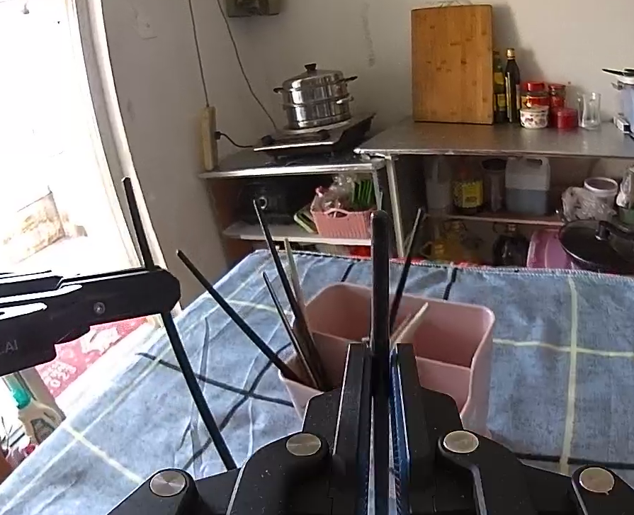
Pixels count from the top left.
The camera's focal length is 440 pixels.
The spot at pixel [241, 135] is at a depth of 69 in.
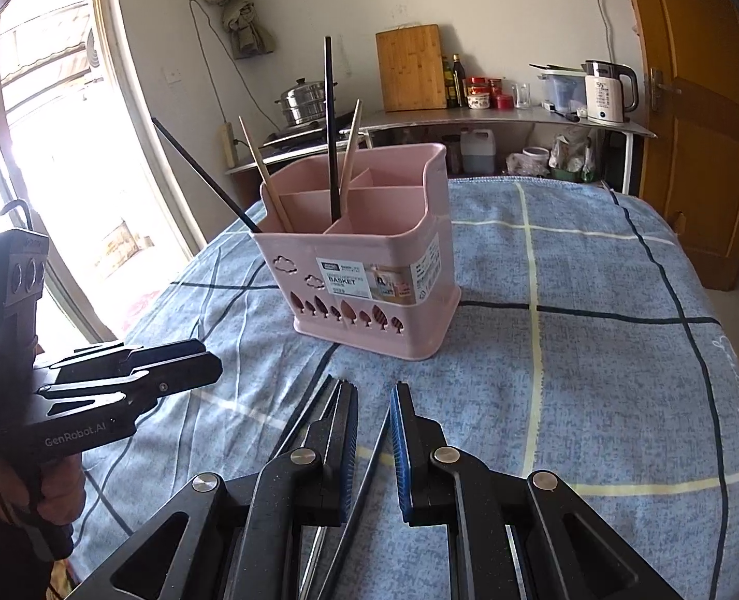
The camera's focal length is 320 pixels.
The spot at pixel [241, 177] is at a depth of 57 in.
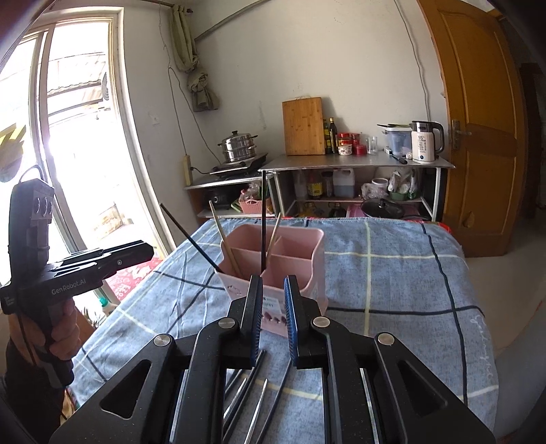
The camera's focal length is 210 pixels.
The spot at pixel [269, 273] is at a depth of 12 in.
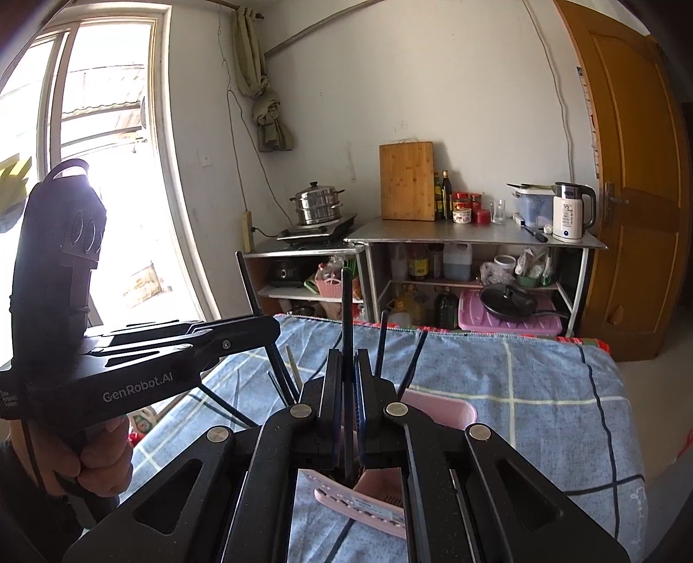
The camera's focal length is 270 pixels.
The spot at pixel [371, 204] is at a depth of 60 in.
